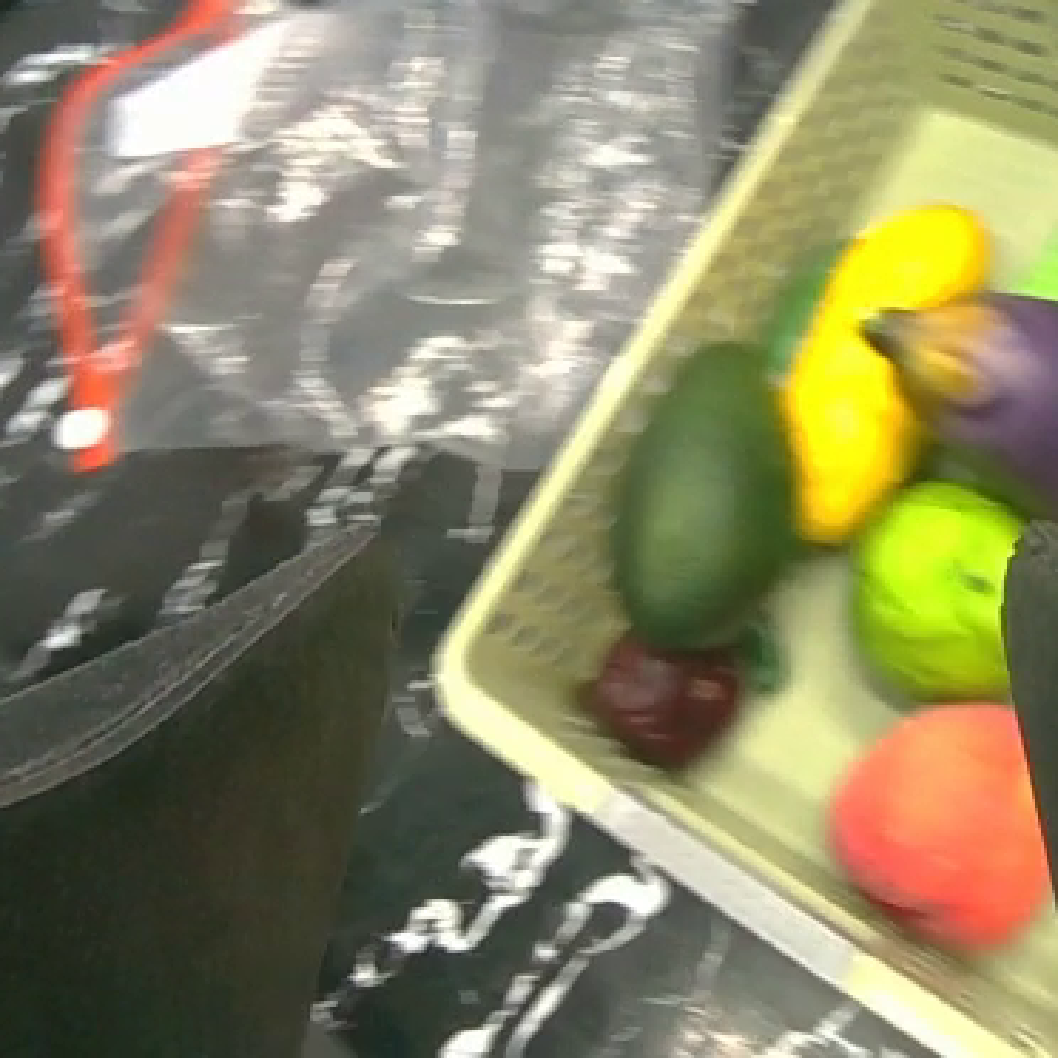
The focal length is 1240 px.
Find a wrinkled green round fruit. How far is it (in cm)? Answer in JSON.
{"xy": [934, 553], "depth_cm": 35.0}
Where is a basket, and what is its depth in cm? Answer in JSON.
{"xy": [1008, 78], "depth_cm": 43.9}
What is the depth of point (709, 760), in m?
0.406
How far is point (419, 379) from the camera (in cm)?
50.2
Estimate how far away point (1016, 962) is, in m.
0.358
